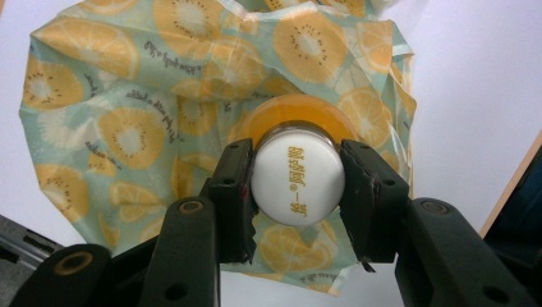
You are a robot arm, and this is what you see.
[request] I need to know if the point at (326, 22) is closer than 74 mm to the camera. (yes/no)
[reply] No
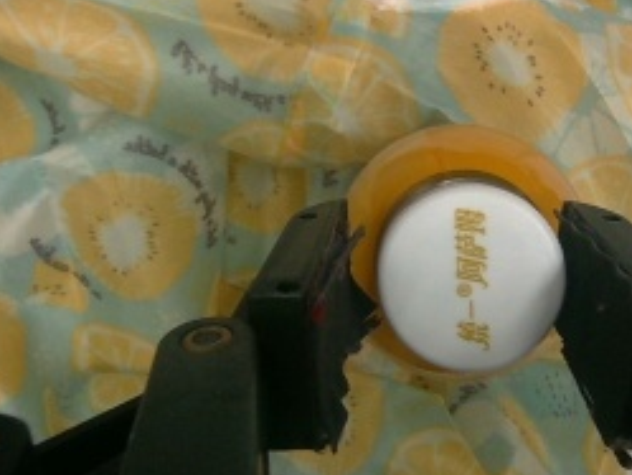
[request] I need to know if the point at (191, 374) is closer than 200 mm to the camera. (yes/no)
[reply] Yes
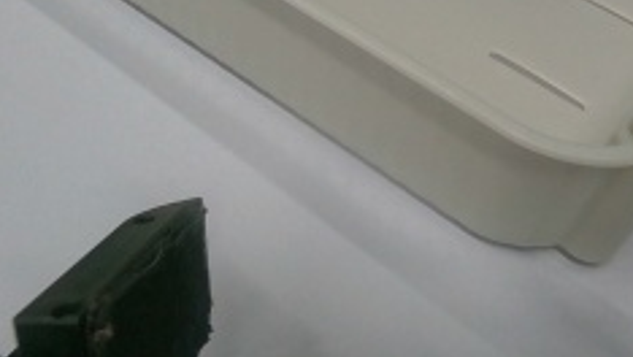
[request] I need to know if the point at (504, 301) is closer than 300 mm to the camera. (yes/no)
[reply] Yes
